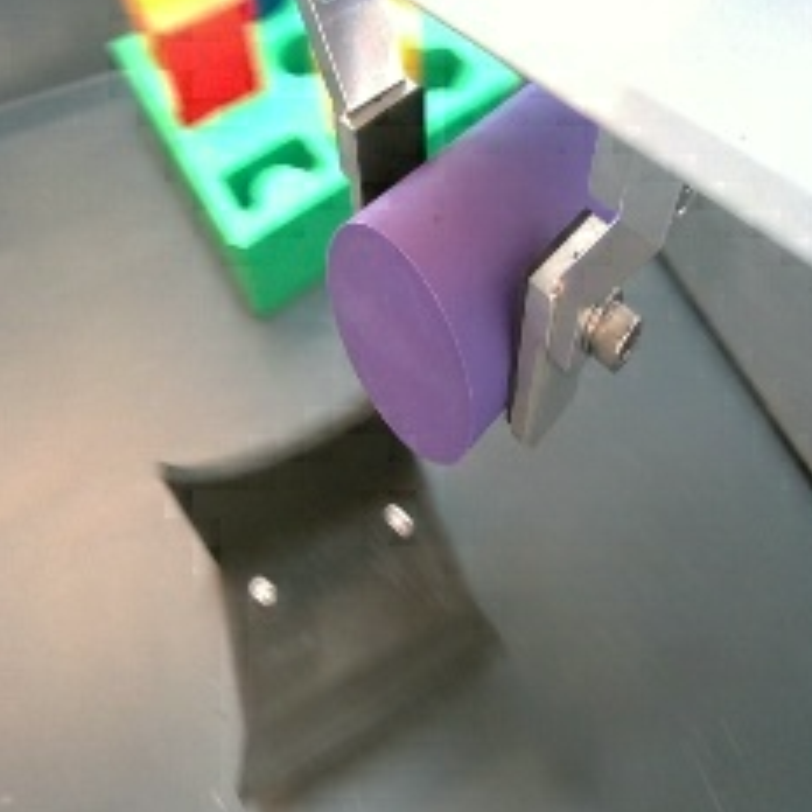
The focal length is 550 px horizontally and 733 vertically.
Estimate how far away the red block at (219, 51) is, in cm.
35.9
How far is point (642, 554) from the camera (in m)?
0.299
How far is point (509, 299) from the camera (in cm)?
12.1
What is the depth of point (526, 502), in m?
0.314
